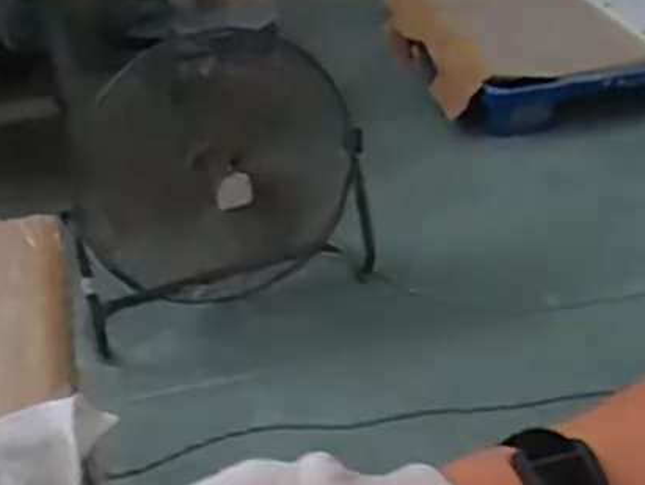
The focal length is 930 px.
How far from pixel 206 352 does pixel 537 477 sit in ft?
4.799

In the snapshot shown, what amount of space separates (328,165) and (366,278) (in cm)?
24.3

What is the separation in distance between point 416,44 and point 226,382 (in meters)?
1.282

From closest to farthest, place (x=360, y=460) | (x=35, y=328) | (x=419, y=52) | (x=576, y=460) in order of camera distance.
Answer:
1. (x=576, y=460)
2. (x=35, y=328)
3. (x=360, y=460)
4. (x=419, y=52)

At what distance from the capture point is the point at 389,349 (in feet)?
5.976

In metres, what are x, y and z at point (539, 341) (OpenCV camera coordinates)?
(0.426, 0.195, 1.849)

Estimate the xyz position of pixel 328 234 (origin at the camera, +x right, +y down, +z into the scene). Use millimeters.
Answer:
(13, -16, 1973)

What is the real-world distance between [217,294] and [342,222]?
32.0 cm

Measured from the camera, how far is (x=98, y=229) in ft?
5.836

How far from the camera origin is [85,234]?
1.707 meters

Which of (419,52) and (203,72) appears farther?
(419,52)

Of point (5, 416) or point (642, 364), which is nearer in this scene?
point (5, 416)

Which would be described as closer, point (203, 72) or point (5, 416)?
point (5, 416)

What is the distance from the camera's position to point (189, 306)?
1.819 metres

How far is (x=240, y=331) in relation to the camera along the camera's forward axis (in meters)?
1.820

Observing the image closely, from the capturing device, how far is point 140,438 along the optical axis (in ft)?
5.335

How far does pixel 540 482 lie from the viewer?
378 mm

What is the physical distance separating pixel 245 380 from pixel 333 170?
444 millimetres

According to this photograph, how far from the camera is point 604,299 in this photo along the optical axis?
1.862 metres

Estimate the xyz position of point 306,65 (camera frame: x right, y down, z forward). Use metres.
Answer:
(-0.029, -0.329, 1.737)

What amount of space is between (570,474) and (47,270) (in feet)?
1.516

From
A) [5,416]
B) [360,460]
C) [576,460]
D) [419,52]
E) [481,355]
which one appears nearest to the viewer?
[576,460]

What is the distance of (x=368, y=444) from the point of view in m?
1.606
